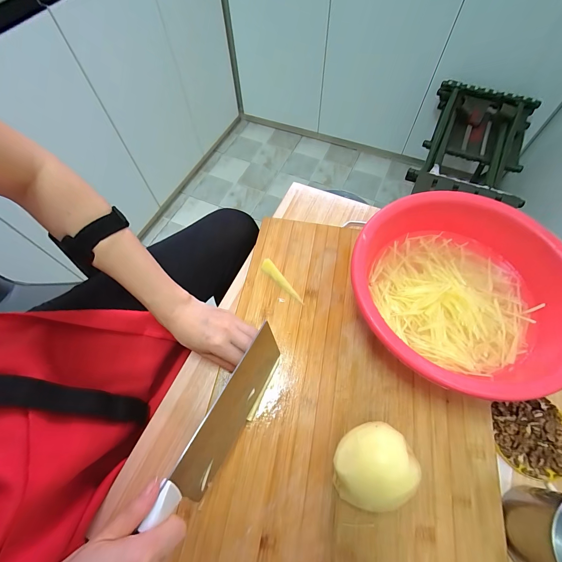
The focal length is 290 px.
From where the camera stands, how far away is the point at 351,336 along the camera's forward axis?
1.334ft

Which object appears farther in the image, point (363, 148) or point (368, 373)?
point (363, 148)

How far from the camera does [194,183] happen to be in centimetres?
128.3

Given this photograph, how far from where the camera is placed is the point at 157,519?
23.5cm

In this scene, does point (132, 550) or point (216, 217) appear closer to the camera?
point (132, 550)

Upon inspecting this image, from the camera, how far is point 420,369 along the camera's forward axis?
11.89 inches

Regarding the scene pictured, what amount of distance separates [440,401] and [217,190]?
117.1cm

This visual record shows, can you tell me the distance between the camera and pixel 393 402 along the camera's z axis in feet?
1.198

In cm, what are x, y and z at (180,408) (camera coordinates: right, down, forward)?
(-13.3, 16.8, 38.2)

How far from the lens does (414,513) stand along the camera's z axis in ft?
1.036

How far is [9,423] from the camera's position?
0.855 ft

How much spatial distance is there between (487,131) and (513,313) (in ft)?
2.989

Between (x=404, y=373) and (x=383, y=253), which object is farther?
(x=383, y=253)

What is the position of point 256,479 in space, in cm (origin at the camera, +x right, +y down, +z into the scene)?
(-2.8, 22.6, 33.2)

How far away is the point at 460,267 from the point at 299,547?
15.73 inches

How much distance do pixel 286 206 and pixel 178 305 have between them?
294mm

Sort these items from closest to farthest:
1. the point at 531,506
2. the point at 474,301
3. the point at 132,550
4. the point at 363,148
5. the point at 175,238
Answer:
the point at 132,550 < the point at 531,506 < the point at 474,301 < the point at 175,238 < the point at 363,148

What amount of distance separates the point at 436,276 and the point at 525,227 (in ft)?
0.425

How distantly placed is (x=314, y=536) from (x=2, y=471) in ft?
0.981

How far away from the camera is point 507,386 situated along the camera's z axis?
28.9 cm

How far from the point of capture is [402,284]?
15.79 inches

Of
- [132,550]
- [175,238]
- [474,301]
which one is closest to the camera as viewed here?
[132,550]

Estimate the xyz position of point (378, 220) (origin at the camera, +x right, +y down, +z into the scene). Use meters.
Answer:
(0.130, -0.081, 0.389)
